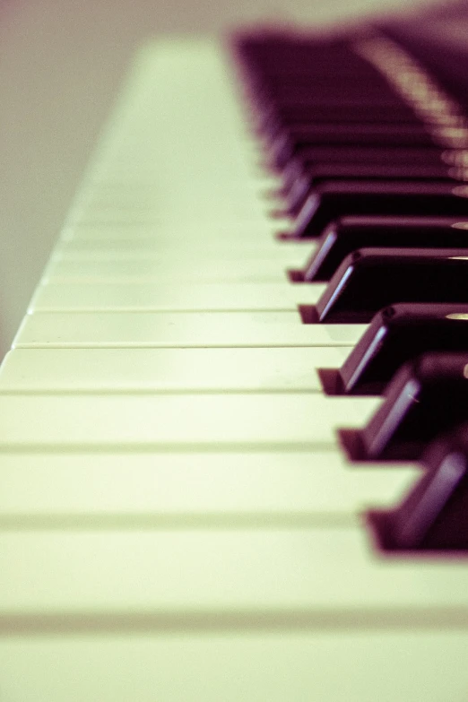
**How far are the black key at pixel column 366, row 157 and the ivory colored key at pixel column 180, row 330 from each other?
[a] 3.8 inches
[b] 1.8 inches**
[a]

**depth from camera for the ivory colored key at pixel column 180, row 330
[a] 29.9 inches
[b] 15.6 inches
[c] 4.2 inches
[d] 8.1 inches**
[d]

